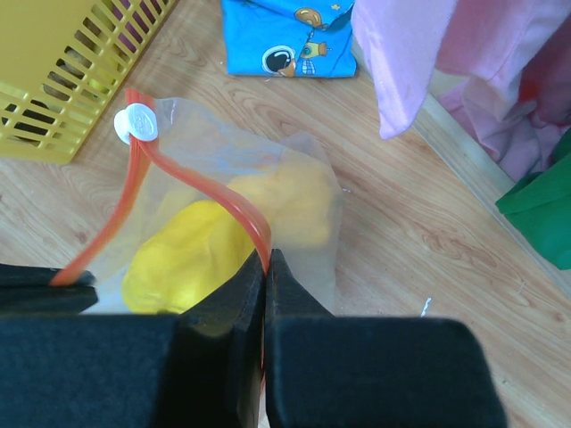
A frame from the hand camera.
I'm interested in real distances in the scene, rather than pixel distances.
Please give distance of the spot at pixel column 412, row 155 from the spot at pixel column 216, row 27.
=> 29.0 cm.
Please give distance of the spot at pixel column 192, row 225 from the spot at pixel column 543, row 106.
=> 32.3 cm.
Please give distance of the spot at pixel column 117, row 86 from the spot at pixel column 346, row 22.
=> 29.0 cm.
